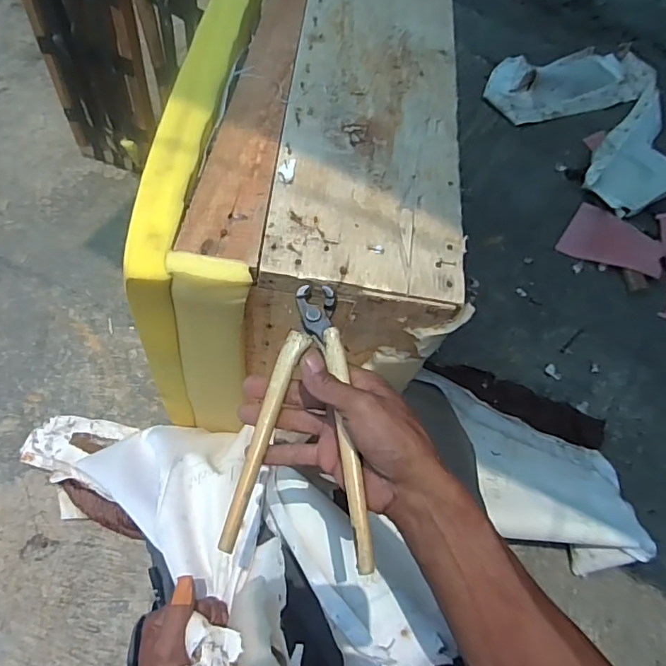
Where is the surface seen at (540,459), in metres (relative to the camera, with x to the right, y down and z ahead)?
(0.322, 0.203, 0.882)

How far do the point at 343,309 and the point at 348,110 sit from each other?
0.211 m

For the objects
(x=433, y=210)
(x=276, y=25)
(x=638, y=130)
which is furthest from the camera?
(x=638, y=130)

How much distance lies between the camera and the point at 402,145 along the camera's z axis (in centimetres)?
52.3

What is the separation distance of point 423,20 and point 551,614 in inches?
23.89

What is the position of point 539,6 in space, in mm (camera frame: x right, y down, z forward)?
(538, -879, 1502)

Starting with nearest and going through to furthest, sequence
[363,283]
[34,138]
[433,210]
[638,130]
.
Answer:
[363,283]
[433,210]
[34,138]
[638,130]

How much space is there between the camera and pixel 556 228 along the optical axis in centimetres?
117.4

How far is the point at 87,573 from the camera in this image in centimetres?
72.5

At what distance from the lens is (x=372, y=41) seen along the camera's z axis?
592 millimetres

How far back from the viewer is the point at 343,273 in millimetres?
442

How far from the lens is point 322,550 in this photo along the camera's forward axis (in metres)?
0.517

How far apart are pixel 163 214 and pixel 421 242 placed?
229 millimetres

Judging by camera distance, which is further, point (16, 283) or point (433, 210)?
point (16, 283)

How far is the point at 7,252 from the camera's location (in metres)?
0.939

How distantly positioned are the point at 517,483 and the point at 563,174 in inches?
28.94

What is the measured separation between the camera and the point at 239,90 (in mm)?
536

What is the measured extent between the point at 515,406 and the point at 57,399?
786 mm

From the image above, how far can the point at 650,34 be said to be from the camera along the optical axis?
144.2 cm

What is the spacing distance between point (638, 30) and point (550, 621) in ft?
5.160

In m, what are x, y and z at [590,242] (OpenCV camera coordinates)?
(0.533, -0.191, 1.193)

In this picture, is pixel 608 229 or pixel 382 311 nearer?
pixel 382 311

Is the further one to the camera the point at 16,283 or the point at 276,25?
the point at 16,283
